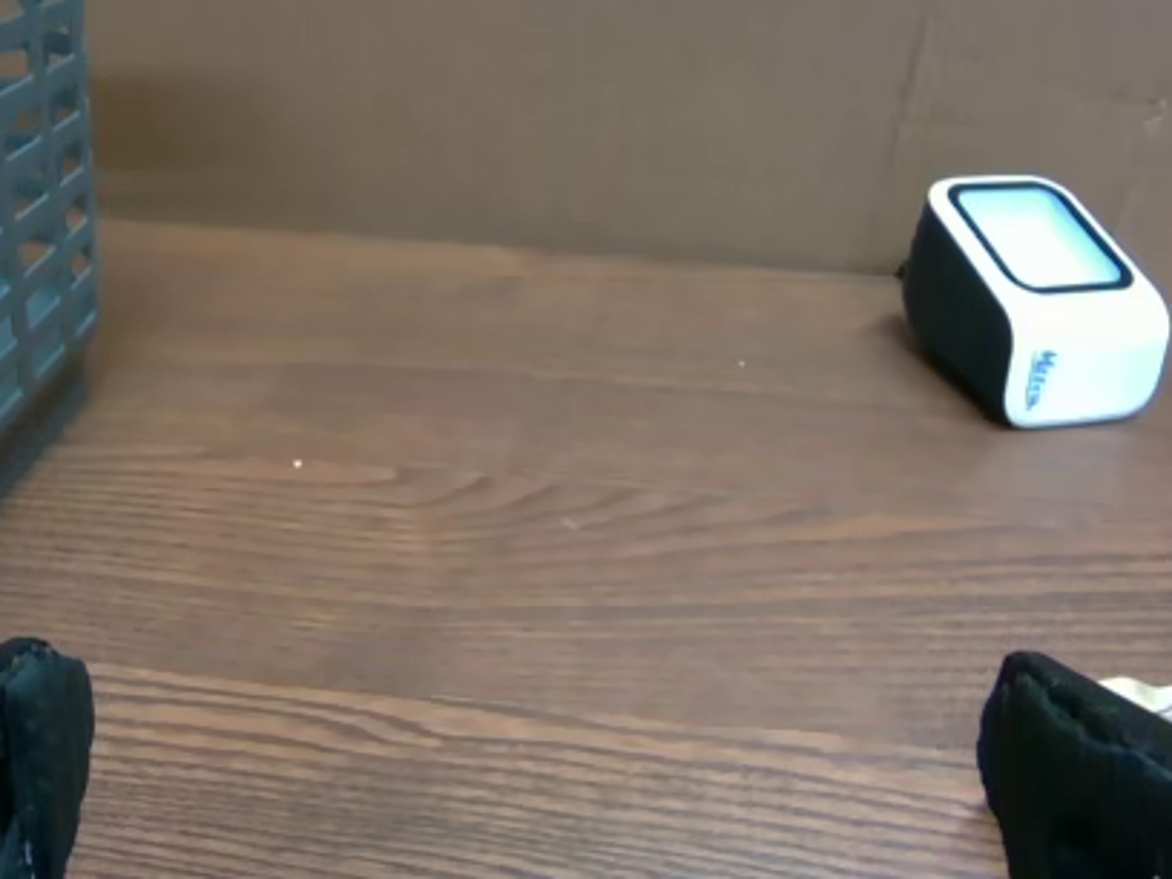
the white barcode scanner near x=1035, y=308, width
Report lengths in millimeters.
About 145mm, judging by the image.

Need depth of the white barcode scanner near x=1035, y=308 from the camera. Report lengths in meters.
0.433m or so.

